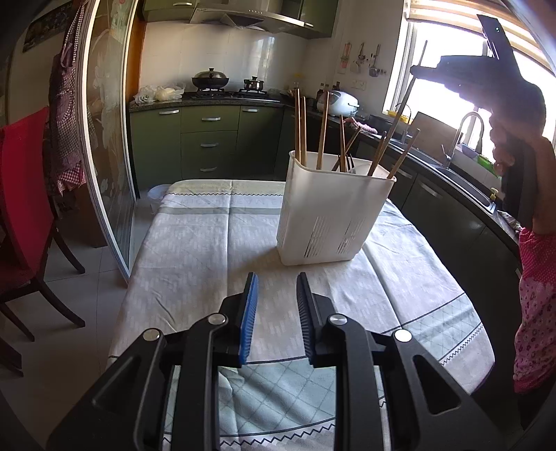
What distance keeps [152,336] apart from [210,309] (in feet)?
0.620

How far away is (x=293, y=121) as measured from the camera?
156.6 centimetres

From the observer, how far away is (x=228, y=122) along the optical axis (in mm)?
1524

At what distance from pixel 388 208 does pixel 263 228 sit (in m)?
0.362

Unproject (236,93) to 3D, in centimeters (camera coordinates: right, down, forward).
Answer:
(-36.3, -120.9, 163.8)

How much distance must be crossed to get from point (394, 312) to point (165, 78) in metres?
2.236

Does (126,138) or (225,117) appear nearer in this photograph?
(126,138)

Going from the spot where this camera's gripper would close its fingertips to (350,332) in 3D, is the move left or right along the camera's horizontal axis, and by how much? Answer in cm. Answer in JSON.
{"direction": "right", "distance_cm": 2.7}

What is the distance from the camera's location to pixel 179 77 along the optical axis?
147.3 cm

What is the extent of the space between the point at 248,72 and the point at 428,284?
226.1cm

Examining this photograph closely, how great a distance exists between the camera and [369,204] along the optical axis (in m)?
0.266

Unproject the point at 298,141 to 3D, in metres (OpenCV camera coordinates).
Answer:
(0.025, -0.097, 0.228)

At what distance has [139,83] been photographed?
1315 millimetres

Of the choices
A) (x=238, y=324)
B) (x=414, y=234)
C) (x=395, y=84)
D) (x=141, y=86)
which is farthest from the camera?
(x=141, y=86)

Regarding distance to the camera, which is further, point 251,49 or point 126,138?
point 251,49

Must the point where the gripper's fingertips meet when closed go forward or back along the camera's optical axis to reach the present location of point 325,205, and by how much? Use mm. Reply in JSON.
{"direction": "forward", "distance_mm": 121}

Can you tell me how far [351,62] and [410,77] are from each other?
576 mm

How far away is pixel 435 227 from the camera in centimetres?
76.2

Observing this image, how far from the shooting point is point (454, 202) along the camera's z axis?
0.655 metres

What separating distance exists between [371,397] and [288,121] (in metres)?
1.839

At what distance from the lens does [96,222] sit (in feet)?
3.193

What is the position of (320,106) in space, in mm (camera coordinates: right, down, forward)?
(344, -930, 1438)

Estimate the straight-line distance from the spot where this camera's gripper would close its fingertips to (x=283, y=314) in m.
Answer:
0.143

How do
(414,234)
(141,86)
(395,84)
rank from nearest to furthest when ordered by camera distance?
(414,234), (395,84), (141,86)

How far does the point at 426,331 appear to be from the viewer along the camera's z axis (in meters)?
0.239

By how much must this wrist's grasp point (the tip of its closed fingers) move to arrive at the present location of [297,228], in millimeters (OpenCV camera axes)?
(27, -33, 139)

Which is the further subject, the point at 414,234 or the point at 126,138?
the point at 126,138
